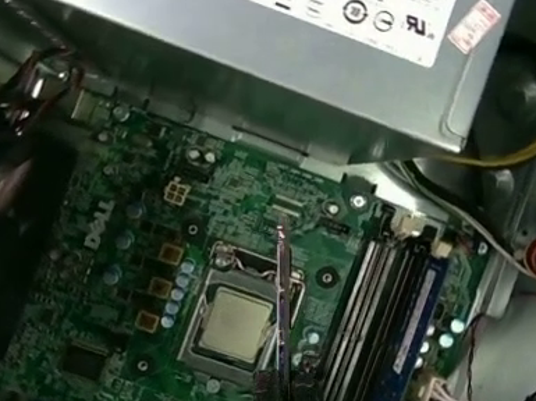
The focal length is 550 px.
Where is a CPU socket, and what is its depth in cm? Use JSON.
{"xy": [230, 337], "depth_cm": 28.3}
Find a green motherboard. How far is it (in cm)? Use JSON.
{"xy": [146, 329], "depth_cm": 27.9}
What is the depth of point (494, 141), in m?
0.310
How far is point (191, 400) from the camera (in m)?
0.287
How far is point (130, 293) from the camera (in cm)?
28.6
